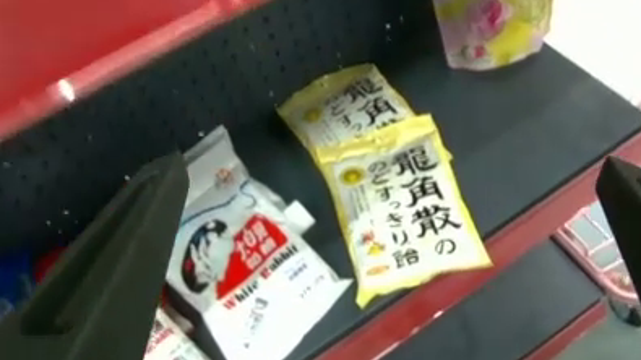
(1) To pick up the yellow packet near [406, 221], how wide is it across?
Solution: Just about 12.4 centimeters.
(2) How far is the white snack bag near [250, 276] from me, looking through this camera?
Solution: The depth is 51.9 centimeters.
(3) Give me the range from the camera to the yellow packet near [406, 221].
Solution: The camera is 53.8 centimeters from the yellow packet near [406, 221].
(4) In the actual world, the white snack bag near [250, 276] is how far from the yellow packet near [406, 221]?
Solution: I'd say 16.2 centimeters.
